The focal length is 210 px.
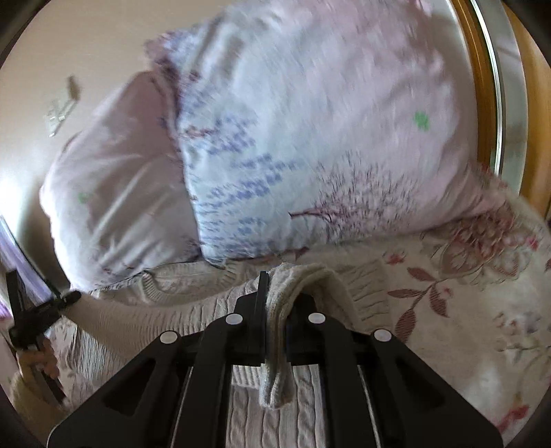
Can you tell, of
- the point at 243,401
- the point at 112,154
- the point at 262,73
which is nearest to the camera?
the point at 243,401

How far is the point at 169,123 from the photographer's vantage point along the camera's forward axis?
0.257 metres

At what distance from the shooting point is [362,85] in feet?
0.551

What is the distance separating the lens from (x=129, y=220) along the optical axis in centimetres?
28.3

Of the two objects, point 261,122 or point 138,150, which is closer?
point 261,122

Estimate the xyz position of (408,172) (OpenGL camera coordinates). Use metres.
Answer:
(0.133, 0.052, -0.178)

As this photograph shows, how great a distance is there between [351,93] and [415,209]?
13.7 centimetres

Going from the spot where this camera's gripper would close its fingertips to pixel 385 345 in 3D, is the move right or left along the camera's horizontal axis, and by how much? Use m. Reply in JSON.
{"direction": "right", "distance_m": 0.039}

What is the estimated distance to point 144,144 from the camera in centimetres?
25.4

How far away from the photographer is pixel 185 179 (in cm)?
29.3

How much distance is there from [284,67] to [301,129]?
78 mm

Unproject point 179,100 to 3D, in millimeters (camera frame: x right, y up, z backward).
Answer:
(-137, 178, -246)

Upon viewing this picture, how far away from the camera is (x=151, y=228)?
294 mm

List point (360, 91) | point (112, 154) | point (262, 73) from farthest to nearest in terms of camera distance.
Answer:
1. point (112, 154)
2. point (262, 73)
3. point (360, 91)

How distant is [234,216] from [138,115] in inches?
8.52

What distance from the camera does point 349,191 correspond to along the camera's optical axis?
0.201m

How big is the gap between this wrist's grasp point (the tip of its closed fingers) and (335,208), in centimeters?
11.5

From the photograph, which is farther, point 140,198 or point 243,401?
point 140,198

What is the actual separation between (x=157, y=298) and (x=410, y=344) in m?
0.345

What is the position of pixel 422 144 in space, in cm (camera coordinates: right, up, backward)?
(15.0, 8.1, -16.7)

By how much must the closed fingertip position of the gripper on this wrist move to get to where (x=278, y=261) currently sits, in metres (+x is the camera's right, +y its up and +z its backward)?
(0.003, -0.011, -0.138)

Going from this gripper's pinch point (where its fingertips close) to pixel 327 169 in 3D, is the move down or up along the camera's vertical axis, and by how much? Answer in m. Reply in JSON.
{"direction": "up", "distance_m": 0.091}

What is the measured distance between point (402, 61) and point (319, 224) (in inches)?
8.46

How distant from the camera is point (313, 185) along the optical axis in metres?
0.210

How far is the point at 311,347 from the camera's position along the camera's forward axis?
0.222 ft

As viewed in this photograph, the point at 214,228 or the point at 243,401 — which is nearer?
the point at 243,401

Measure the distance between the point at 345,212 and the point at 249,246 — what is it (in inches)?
4.82
